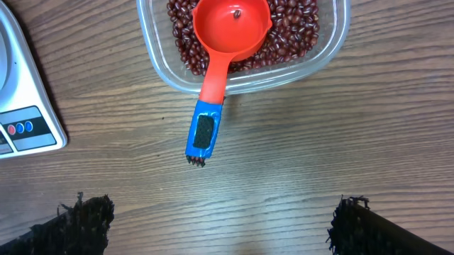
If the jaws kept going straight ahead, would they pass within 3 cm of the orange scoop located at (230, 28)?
No
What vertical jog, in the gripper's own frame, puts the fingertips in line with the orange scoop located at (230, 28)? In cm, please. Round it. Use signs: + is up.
7
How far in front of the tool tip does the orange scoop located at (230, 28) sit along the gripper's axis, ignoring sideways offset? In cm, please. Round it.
14
